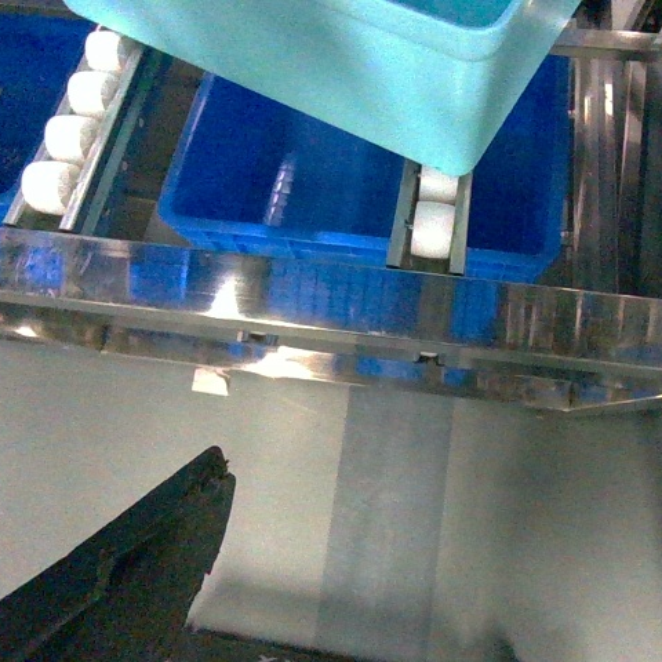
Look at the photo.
The fingertips will meet the bin at x=359, y=71 after a gripper-frame move of 3.5 centimetres left, 5.0 centimetres up and 21.7 centimetres forward.
